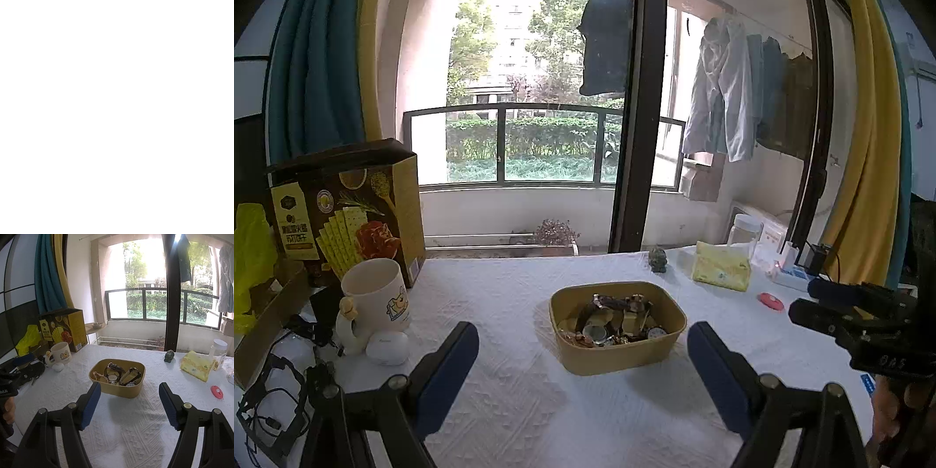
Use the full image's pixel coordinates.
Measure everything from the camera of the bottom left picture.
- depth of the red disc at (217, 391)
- Looking through the camera, the red disc at (217, 391) is about 0.217 m away.
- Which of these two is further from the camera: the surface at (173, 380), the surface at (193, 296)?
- When the surface at (173, 380) and the surface at (193, 296) are compared by camera distance, the farther is the surface at (193, 296).
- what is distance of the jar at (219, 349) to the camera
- The jar at (219, 349) sits 0.278 m from the camera.
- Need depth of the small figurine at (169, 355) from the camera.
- The scene depth at the small figurine at (169, 355) is 0.410 m.
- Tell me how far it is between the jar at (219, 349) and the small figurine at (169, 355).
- The direct distance between the jar at (219, 349) and the small figurine at (169, 355) works out to 0.215 m.
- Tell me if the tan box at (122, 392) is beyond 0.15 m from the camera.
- Yes
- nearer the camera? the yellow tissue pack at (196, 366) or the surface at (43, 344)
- For the yellow tissue pack at (196, 366) versus the surface at (43, 344), closer to the camera is the yellow tissue pack at (196, 366).
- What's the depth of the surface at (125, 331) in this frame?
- The camera sees the surface at (125, 331) at a depth of 2.181 m.
